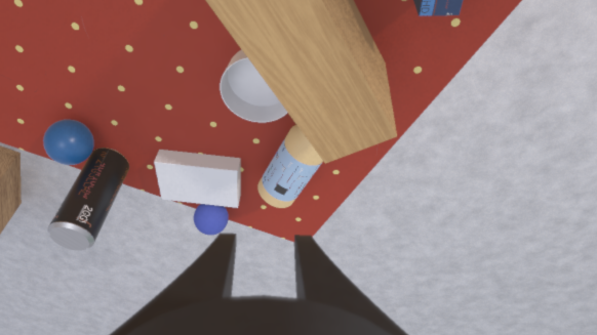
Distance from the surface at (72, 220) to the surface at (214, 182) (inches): 6.9
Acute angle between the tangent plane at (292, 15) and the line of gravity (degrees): 90
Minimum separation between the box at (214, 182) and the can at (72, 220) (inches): 1.8
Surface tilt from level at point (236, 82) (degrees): 1
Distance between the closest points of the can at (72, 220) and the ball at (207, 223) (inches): 4.2
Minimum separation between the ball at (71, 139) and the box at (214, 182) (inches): 3.0
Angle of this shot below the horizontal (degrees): 46
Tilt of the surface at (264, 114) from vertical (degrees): 6
